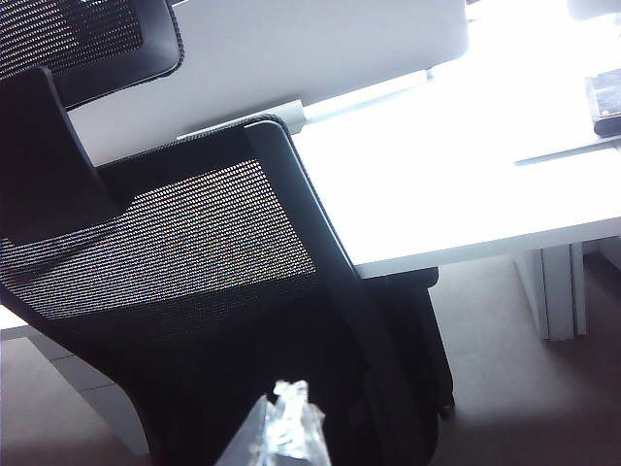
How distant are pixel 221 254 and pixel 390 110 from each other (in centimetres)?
64.5

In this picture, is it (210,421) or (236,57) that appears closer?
(210,421)

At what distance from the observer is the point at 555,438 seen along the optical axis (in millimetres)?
1030

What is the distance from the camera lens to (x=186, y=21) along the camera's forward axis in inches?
42.53

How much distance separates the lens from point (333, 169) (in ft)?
2.719

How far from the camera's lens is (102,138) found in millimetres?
1295

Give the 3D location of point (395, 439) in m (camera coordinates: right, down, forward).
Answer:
(0.111, 0.291, 0.622)

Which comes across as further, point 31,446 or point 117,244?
point 31,446

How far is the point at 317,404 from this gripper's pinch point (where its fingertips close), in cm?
58.6

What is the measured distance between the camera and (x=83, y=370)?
1165 millimetres

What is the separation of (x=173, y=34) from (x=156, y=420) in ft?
1.916

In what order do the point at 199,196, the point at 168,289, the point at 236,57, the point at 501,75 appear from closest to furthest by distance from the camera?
the point at 199,196 → the point at 168,289 → the point at 501,75 → the point at 236,57

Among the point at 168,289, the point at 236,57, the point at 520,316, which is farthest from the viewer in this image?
the point at 520,316

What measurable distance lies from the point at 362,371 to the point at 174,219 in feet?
1.086

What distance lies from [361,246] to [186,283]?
22.7 centimetres

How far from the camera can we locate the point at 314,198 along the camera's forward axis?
442 mm

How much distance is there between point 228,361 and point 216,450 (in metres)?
0.212

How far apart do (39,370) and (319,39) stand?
1827mm

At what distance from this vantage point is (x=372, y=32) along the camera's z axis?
41.83 inches

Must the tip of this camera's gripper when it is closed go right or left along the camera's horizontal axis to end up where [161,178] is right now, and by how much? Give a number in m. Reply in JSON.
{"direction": "left", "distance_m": 0.134}

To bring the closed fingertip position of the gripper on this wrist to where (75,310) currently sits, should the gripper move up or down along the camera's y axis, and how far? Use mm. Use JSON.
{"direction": "down", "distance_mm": 64}

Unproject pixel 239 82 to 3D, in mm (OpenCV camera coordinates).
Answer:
(-201, -391, 1157)

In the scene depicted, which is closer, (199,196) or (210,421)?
(199,196)

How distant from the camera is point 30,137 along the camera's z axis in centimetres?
37.3

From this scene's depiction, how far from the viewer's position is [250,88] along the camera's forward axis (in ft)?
3.824

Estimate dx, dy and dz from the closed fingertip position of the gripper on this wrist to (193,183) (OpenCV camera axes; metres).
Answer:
(-0.107, -0.083, 0.320)

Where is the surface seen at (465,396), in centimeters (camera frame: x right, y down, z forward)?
(40.4, 44.7, 120.2)
